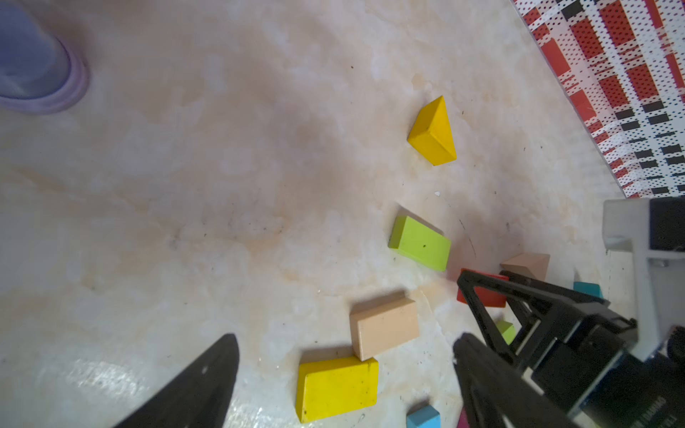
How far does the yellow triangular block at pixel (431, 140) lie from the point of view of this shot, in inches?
8.6
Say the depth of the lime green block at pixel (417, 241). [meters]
0.215
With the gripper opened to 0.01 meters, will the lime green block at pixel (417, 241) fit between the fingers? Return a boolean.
False
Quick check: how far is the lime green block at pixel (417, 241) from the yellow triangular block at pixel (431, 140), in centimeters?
8.7
